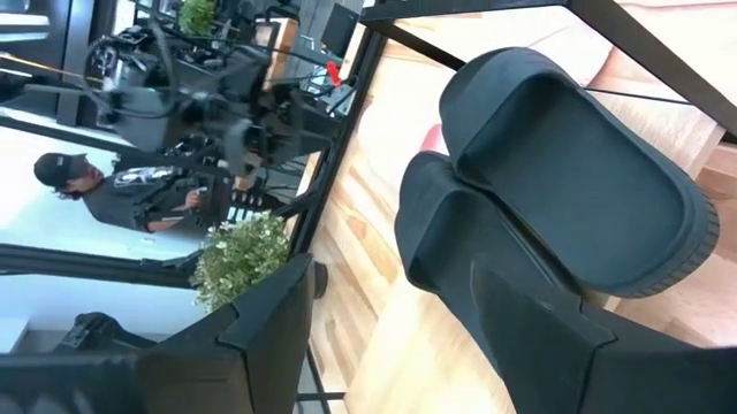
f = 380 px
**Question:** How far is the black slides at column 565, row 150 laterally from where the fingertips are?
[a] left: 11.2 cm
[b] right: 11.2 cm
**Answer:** b

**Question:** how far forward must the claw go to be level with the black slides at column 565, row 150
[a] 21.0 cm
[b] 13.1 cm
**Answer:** b

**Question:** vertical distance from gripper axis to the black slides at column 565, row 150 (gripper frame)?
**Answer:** Up: 0.7 cm.

